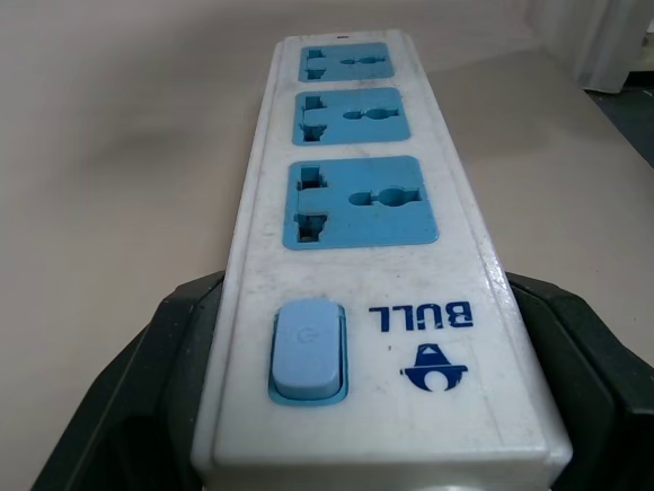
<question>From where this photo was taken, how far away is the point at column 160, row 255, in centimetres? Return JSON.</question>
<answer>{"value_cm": 13}</answer>
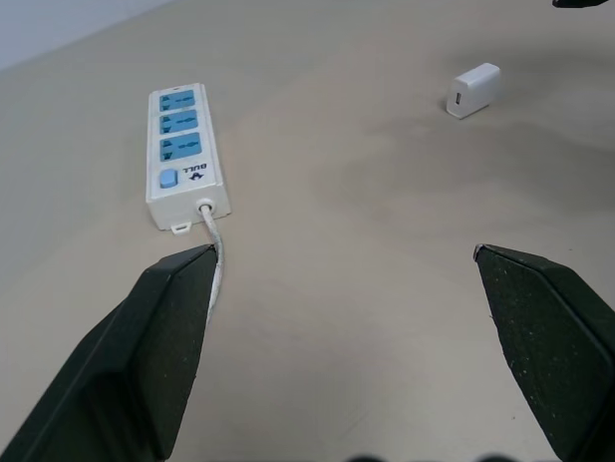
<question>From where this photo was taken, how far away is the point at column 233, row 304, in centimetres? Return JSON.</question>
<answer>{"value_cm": 25}</answer>
